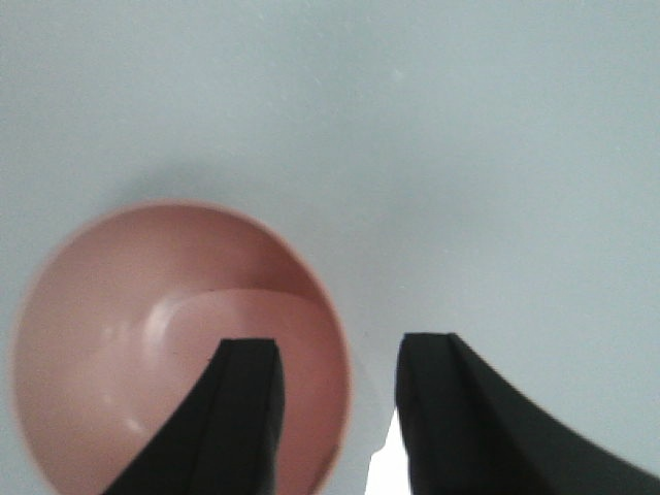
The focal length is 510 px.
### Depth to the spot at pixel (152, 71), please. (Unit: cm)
25.2 cm

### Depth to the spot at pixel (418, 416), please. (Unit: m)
0.090 m

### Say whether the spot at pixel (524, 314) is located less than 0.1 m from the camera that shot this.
no

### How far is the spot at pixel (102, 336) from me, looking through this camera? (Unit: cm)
22.4 cm

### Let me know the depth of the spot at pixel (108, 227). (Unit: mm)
210 mm

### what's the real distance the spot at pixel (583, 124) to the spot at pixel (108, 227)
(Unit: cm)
21.4 cm

